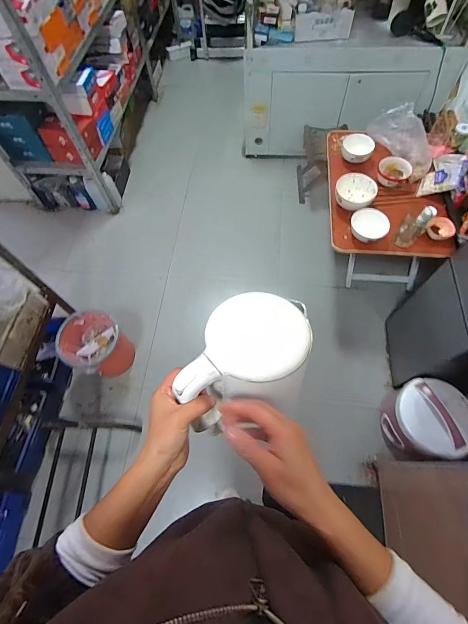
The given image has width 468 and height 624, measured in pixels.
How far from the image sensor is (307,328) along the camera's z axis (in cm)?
37.5

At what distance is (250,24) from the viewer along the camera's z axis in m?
1.432

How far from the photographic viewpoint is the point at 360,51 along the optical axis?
1.482m

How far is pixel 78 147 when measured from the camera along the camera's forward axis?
147.1 cm

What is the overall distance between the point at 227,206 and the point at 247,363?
5.514 feet

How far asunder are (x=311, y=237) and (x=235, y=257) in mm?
426

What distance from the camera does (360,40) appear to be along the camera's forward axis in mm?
1466

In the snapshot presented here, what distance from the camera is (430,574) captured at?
2.489ft

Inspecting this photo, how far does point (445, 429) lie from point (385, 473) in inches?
9.90

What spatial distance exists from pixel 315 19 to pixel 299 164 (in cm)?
65.4

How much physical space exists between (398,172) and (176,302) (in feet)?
3.709

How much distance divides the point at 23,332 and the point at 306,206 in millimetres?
1519

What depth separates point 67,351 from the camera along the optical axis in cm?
122.1

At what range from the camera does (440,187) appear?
44.90 inches

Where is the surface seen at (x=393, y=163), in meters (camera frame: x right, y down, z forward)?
(0.618, -0.577, 1.178)

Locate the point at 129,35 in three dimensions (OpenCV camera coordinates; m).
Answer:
(-0.634, -1.676, 1.848)

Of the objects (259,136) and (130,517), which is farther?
(259,136)

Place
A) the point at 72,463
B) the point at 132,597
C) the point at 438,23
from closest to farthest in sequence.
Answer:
the point at 132,597 → the point at 72,463 → the point at 438,23

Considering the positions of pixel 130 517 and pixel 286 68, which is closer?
pixel 130 517

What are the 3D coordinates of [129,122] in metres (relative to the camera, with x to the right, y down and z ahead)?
(-0.684, -1.239, 2.003)

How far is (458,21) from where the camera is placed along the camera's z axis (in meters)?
1.403

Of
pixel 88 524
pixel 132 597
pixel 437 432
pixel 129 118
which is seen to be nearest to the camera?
pixel 132 597

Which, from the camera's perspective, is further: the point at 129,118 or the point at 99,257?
the point at 129,118
